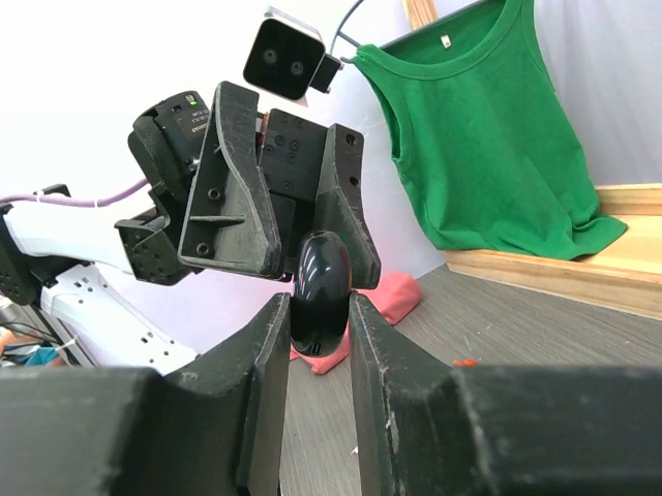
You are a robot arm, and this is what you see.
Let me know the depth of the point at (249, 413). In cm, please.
It's 7.0 centimetres away.
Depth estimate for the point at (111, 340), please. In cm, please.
That's 46.6 centimetres.
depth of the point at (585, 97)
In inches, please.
That's 27.7 inches.
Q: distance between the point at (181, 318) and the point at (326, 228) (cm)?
It comes to 65.3 centimetres.
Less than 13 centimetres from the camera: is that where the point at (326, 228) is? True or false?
false
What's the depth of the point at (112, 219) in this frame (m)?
It's about 0.367 metres away.
